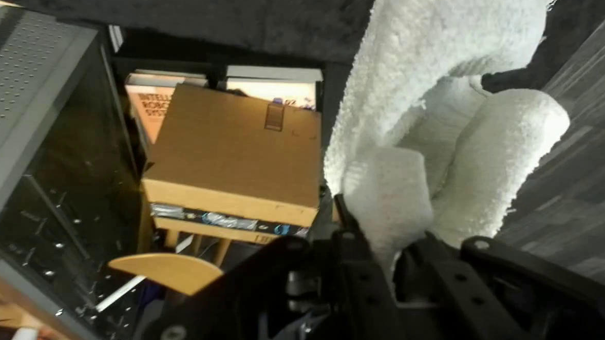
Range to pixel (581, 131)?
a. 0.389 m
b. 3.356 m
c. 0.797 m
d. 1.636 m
d.
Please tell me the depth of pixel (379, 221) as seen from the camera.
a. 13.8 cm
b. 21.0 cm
a.
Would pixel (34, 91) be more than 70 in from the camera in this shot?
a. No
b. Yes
a.
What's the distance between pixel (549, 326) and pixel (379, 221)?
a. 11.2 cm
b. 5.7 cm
b.
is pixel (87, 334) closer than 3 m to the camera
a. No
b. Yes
b.
